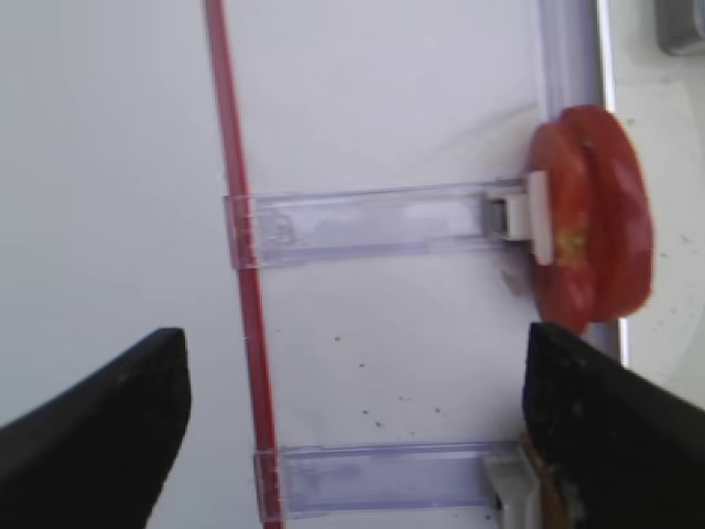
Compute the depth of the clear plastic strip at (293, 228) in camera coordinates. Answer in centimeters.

The clear plastic strip at (293, 228) sits about 28.4 centimeters away.

